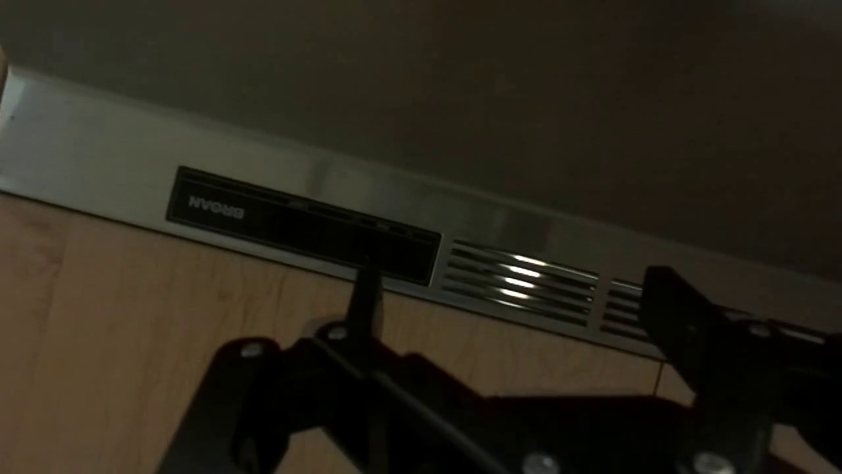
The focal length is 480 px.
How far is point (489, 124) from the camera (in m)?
0.20
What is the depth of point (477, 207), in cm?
26.0
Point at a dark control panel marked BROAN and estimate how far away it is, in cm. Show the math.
Pixel: (302, 223)
Edges: (171, 192), (435, 260)
Size in the image = √((435 - 171)² + (260 - 192)²) = 273 px
Actual size ≈ 14.5 cm
Distance = focal length · actual size / size in the image = 480 · 14.5 / 273 = 25.5 cm
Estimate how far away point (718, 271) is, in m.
0.27
